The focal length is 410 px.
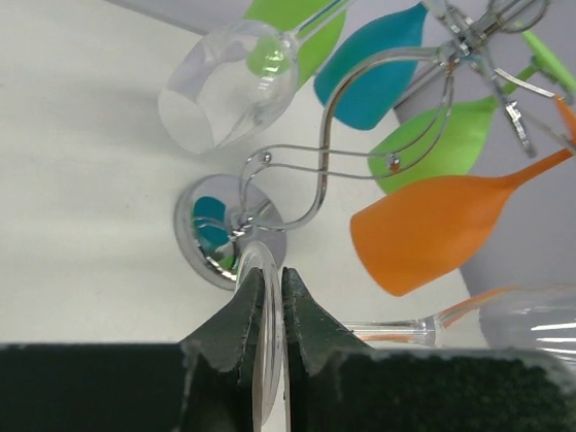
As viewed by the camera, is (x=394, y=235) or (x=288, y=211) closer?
(x=394, y=235)

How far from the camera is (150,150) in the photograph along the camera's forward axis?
0.47 meters

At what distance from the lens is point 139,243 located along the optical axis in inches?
16.16

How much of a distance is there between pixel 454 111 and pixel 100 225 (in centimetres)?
35.1

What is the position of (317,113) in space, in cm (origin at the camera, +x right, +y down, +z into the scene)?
(5.3, -18.3, 73.3)

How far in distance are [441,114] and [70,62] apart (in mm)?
408

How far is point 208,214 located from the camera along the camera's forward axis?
1.514ft

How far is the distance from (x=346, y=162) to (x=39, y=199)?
492mm

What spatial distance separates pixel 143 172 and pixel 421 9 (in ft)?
1.06

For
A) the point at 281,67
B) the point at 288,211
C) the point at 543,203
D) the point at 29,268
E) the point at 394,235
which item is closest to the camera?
the point at 281,67

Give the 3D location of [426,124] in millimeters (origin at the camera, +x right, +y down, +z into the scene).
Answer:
(114, -75, 337)

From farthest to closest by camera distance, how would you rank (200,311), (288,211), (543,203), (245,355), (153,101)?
(543,203)
(288,211)
(153,101)
(200,311)
(245,355)

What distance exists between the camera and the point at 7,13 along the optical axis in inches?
17.18

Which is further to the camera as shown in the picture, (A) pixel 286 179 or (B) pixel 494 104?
(A) pixel 286 179

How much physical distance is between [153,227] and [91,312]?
11.1cm

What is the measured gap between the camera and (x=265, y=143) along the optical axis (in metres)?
0.60

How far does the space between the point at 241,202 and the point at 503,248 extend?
1.877 feet

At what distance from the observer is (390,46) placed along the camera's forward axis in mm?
365

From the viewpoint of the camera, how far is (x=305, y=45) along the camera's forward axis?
328mm

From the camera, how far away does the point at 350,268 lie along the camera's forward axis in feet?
1.97

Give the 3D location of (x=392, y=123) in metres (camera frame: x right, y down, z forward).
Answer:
(0.232, -0.207, 0.915)

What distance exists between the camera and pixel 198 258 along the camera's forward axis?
0.44 m

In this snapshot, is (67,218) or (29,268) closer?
(29,268)
